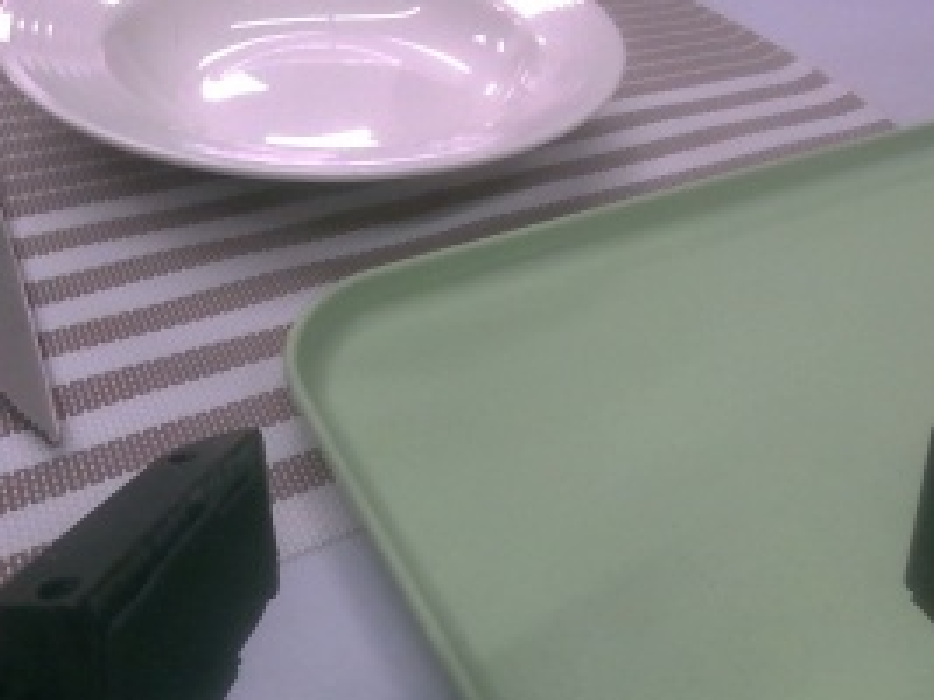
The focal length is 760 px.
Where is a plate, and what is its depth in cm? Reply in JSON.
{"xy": [302, 78], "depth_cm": 28.9}
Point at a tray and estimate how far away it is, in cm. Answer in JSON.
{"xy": [753, 432], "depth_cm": 19.9}
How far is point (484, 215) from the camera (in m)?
0.26
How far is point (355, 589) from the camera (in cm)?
16.1
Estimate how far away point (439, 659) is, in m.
0.14
